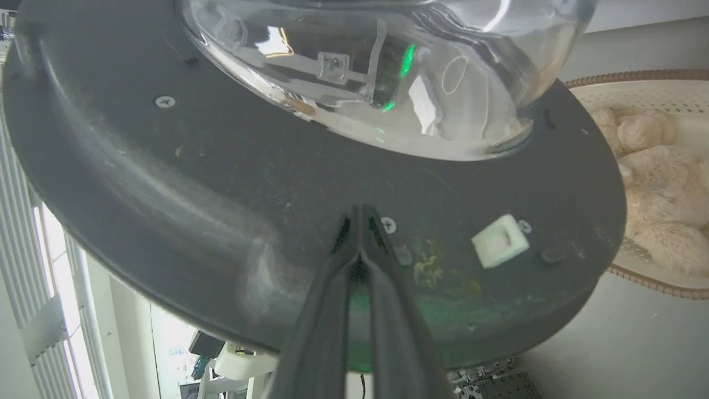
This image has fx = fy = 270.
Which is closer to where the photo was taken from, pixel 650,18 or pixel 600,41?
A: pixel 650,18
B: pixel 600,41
A: pixel 650,18
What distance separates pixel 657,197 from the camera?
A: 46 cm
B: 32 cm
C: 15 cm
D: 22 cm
B: 32 cm
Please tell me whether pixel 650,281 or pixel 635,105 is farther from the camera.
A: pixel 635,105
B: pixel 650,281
A: pixel 635,105
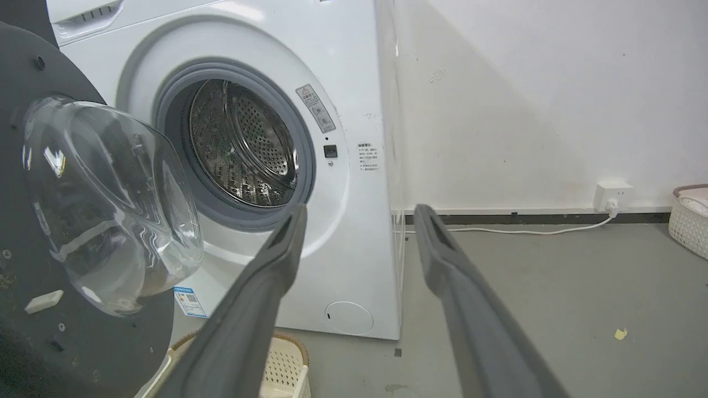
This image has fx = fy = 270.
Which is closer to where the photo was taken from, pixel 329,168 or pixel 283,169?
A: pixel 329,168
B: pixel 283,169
A: pixel 329,168
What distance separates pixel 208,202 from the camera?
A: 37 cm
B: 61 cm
B: 61 cm
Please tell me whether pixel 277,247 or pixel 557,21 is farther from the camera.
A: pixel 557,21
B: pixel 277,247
A: pixel 557,21
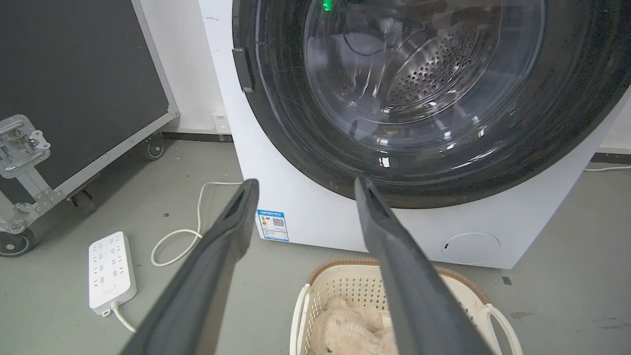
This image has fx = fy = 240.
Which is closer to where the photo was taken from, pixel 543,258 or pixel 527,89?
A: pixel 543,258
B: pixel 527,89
B: pixel 527,89
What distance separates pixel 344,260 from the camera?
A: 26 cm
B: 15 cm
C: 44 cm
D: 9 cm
C: 44 cm
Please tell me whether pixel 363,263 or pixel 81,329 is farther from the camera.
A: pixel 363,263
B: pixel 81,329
B: pixel 81,329
